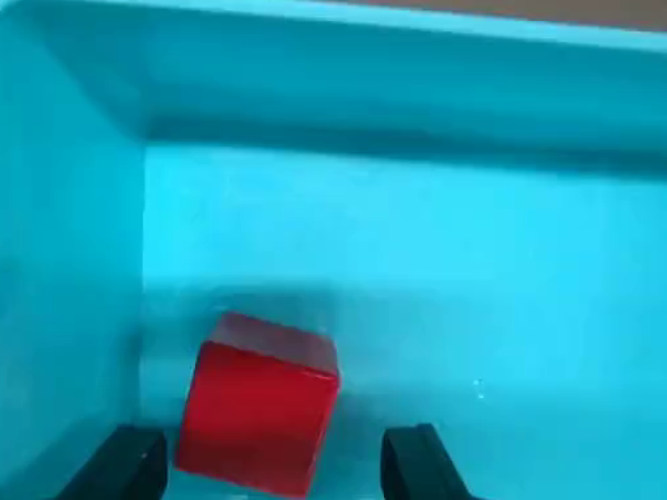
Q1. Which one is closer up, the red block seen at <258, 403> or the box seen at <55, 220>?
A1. the box

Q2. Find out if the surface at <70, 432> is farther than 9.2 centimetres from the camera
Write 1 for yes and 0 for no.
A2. 1

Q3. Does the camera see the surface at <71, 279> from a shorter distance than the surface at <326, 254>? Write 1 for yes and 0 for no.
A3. 1

